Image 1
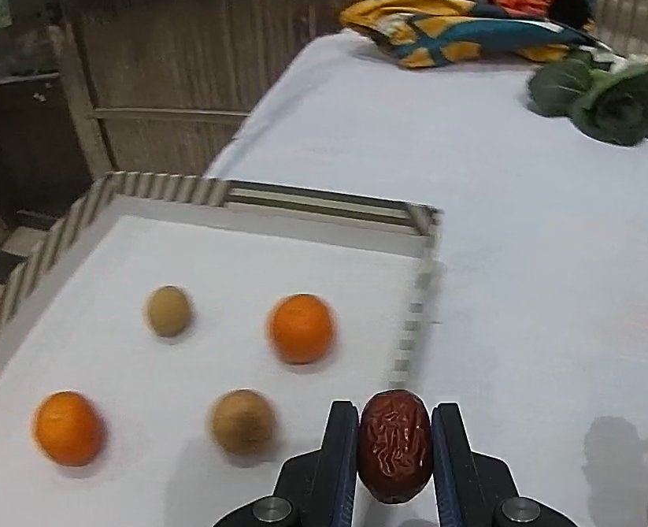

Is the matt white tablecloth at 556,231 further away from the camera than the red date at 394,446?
yep

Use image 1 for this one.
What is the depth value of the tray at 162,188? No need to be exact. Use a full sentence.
The depth of the tray at 162,188 is 305mm.

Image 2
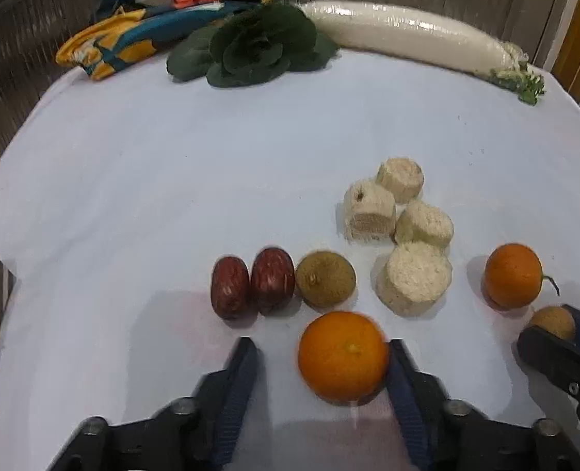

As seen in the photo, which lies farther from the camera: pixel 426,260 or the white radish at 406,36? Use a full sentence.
From the camera's viewpoint, the farther of pixel 426,260 and the white radish at 406,36 is the white radish at 406,36.

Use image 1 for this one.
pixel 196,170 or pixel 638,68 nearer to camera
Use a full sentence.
Of the two, pixel 196,170 and pixel 638,68, the one nearest the camera is pixel 638,68.

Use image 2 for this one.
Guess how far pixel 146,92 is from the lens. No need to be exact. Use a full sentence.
Pixel 146,92 has a depth from the camera of 282mm.

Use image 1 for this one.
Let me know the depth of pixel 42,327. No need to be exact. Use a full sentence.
Seen from the camera, pixel 42,327 lies at a depth of 258mm.

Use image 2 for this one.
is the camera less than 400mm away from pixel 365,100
yep

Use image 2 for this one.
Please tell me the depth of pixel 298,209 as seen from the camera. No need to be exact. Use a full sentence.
The camera depth at pixel 298,209 is 174mm.

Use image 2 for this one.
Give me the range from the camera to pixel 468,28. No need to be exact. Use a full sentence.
Measured from the camera, pixel 468,28 is 291mm away.

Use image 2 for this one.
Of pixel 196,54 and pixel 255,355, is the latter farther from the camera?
nope

